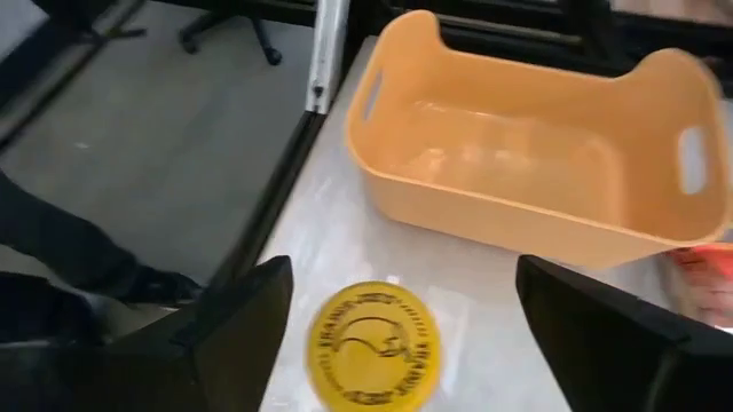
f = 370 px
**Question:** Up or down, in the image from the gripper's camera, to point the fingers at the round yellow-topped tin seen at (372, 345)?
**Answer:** down

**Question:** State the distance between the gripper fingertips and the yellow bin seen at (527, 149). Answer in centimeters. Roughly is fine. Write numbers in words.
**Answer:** twenty-three centimetres

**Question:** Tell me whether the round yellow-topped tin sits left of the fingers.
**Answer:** yes

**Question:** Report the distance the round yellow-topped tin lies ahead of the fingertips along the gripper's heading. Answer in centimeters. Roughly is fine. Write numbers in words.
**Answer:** one centimetre

